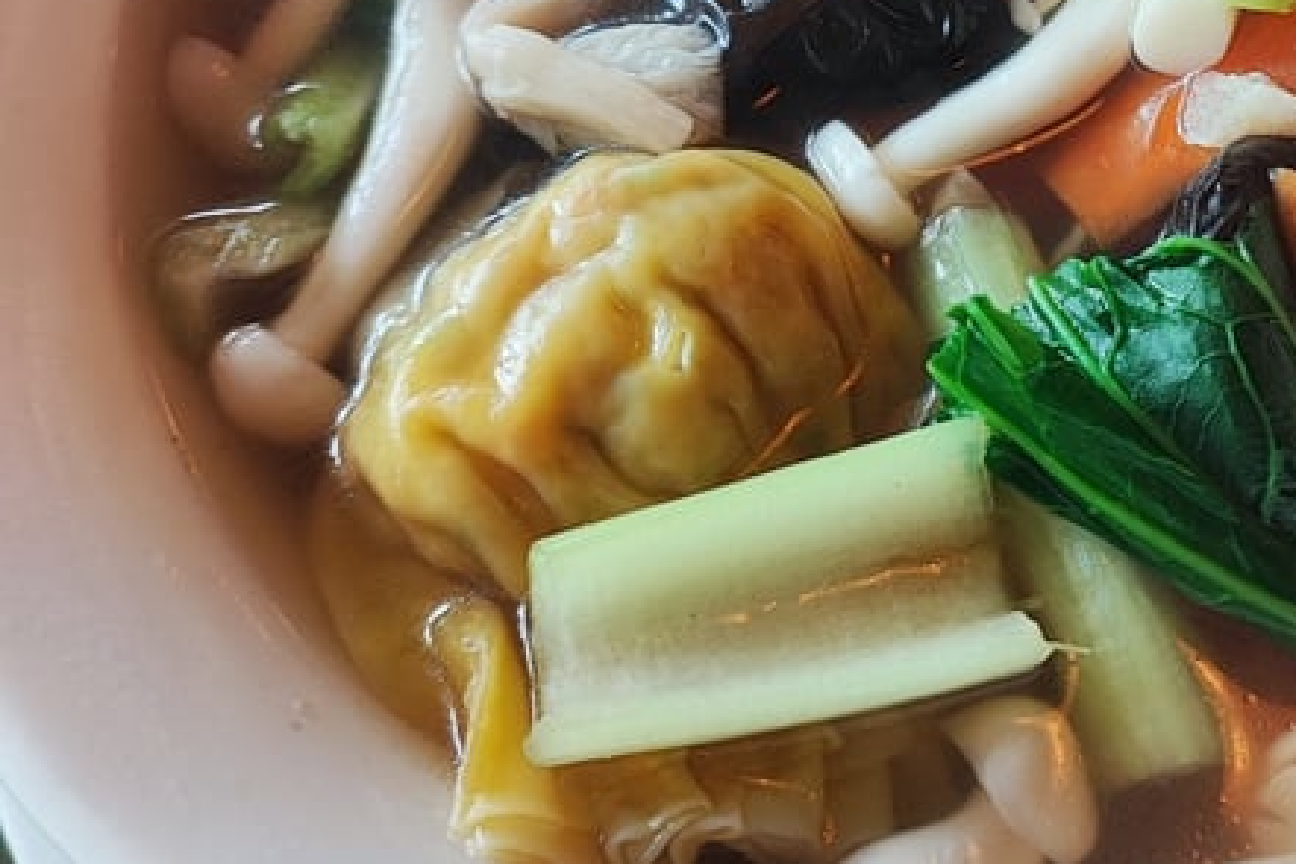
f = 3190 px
What size is the wonton dumpling at (621,354) along its longest edge in cm?

It's 4.6 centimetres long.

How far does the camera sit from the wonton dumpling at (621,354) in cm?

25.7 centimetres or so.

How long do you think the celery stick at (1071,559) is in cm?

Maybe 5.1 centimetres.

